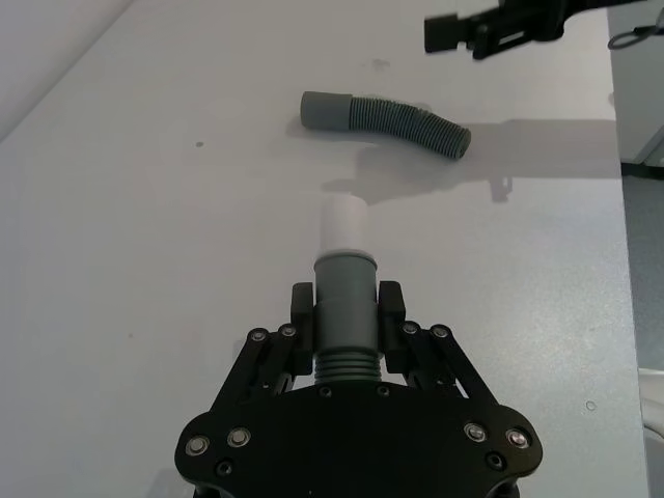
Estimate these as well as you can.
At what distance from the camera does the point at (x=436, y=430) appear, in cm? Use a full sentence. The range from the camera to the point at (x=436, y=430) is 10.3cm.
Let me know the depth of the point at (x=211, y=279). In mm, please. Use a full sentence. The estimated depth of the point at (x=211, y=279) from the camera is 250mm.
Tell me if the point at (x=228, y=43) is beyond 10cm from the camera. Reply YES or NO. YES
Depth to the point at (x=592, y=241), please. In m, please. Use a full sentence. The estimated depth of the point at (x=592, y=241) from the camera is 0.260m.
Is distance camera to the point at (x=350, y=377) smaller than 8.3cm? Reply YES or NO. NO
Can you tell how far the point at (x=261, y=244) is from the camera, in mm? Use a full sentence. Relative to the camera, the point at (x=261, y=244) sits at a depth of 261mm.
